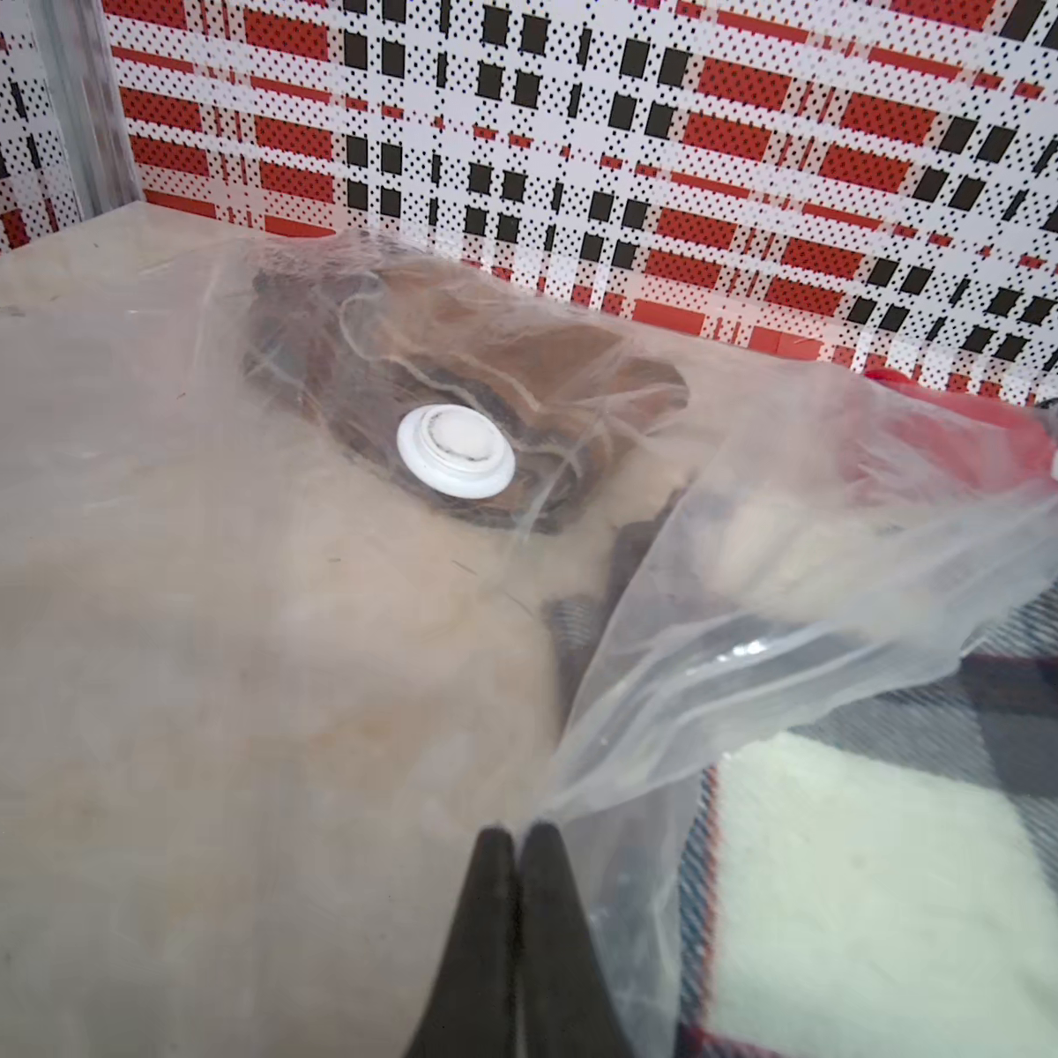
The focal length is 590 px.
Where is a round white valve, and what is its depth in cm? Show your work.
Position in the image: (455, 450)
Endpoints: (402, 420), (511, 481)
Apparent span = √((511 − 402)² + (481 − 420)²) = 125 px
Physical span ≈ 6.6 cm
Depth = focal length × physical span ÷ apparent span = 590 × 6.6 ÷ 125 = 31.2 cm
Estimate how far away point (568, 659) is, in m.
0.240
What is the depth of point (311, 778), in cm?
19.0
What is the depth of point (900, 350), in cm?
56.9
